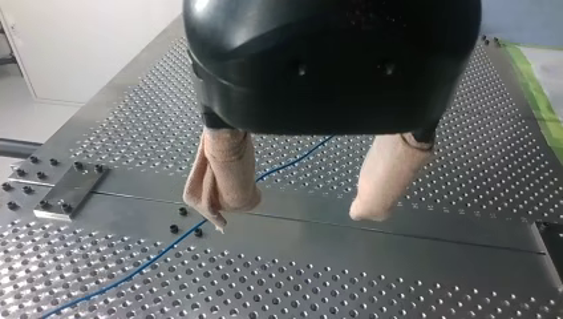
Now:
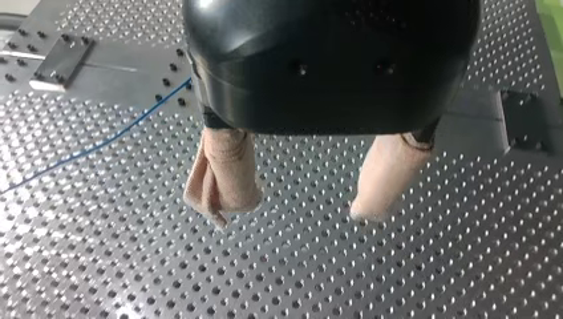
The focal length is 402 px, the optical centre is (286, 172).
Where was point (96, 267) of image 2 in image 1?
out of view
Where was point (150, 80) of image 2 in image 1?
[165, 209]
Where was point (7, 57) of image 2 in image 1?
[14, 184]
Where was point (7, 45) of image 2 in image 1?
[15, 172]
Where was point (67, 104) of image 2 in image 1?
[71, 235]
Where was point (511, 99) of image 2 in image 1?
[549, 230]
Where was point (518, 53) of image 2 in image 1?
[542, 185]
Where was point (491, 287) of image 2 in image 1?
out of view
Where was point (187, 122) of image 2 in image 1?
[204, 255]
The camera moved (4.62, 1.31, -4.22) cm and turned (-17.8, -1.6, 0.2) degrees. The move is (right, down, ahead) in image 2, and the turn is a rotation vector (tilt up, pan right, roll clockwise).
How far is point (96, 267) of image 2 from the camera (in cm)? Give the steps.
In image 1: out of view, so can't triangulate
Estimated depth ≈ 41.8 cm
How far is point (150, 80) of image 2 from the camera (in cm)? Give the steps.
In image 1: (165, 209)
Lens distortion: small
With the camera's turn undone = (165, 209) rotated by (17.8, 1.6, -0.2) degrees = (175, 83)
Disparity in x = 175 - 150 = 25 px
Pixels from centre = 175 - 286 = -111 px
Depth = (focal length · move right - pixels from centre · move ahead) / disparity = (402 · 4.62 - (-111) · (-4.22)) / 25 = (1857.24 - 468.42) / 25 = 1388.82 / 25 = 55.6 cm
